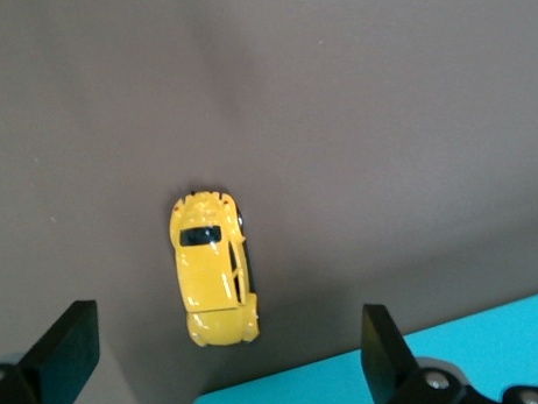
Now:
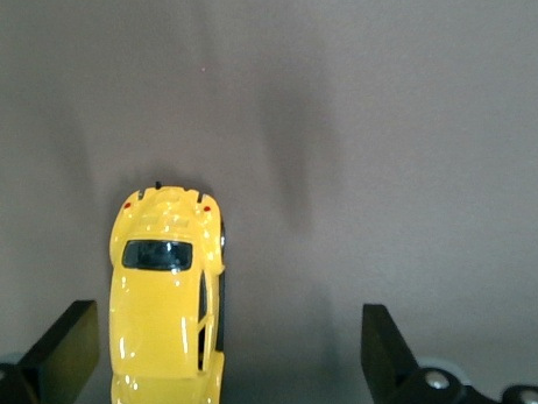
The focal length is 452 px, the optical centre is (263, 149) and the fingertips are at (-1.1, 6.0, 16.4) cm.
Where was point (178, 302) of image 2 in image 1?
[217, 263]
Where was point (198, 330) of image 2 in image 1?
[233, 278]
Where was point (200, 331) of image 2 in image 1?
[235, 278]
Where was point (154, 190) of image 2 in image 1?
[191, 196]
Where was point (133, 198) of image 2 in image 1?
[179, 203]
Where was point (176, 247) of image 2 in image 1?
[211, 229]
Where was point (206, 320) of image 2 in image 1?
[237, 271]
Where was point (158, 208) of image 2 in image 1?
[196, 207]
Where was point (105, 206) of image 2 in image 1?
[162, 211]
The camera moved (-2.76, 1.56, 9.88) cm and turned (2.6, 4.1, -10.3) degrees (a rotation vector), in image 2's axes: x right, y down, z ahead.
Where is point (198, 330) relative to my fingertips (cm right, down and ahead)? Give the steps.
Match in image 1: (233, 278)
Lens distortion: small
Without the rotation = (233, 278) rotated by (-2.6, -4.1, 10.3) degrees = (175, 291)
Parallax in y = 291 - 330 = -39 px
Pixels from centre = 291 - 149 = 142 px
Depth = (focal length * move down - pixels from centre * move ahead) / parallax = (452 * 1.56 - 142 * 9.88) / (-39) = (705.12 - 1402.96) / (-39) = -697.84 / (-39) = 17.9 cm
Right of the camera = (x - centre x) * depth / focal length = (198 - 263) * 17.9 / 452 = -2.6 cm
Down from the camera = (y - centre y) * depth / focal length = (330 - 149) * 17.9 / 452 = 7.2 cm
From the fingertips = (right, down, depth) - fingertips = (-2.6, 7.2, 17.9) - (-1.1, 6.0, 16.4) = (-1.5, 1.2, 1.5) cm
Would closing now pinch that exact spot? maybe
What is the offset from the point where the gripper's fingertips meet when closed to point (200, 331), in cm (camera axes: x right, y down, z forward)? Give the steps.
Match in image 1: (235, 278)
Lens distortion: small
Without the rotation = (235, 278) rotated by (-2.6, -4.1, 10.3) degrees = (177, 291)
Parallax in y = 291 - 331 = -40 px
Pixels from centre = 291 - 149 = 142 px
Depth = (focal length * move down - pixels from centre * move ahead) / parallax = (452 * 1.56 - 142 * 9.88) / (-40) = (705.12 - 1402.96) / (-40) = -697.84 / (-40) = 17.4 cm
Right of the camera = (x - centre x) * depth / focal length = (200 - 263) * 17.4 / 452 = -2.4 cm
Down from the camera = (y - centre y) * depth / focal length = (331 - 149) * 17.4 / 452 = 7.0 cm
From the fingertips = (right, down, depth) - fingertips = (-2.4, 7.0, 17.4) - (-1.1, 6.0, 16.4) = (-1.3, 1.0, 1.0) cm
Would closing now pinch that exact spot? maybe
